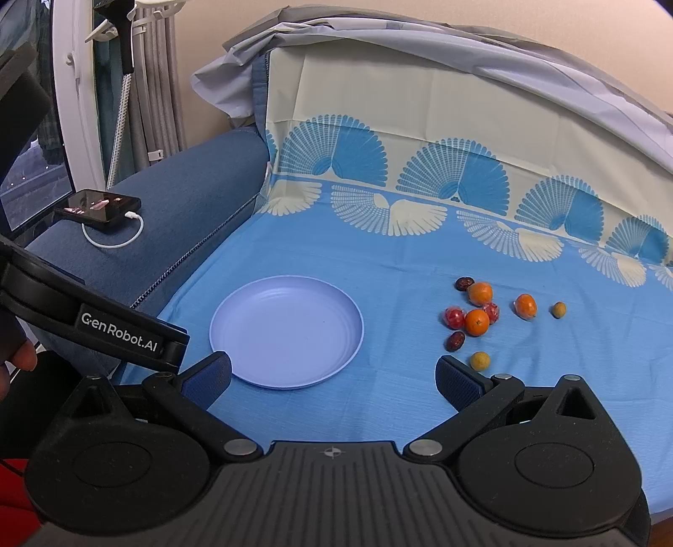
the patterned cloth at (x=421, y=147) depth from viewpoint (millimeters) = 652
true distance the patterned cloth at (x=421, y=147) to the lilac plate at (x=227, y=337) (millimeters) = 569
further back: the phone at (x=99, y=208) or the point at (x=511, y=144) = point at (x=511, y=144)
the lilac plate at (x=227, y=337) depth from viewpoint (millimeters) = 392
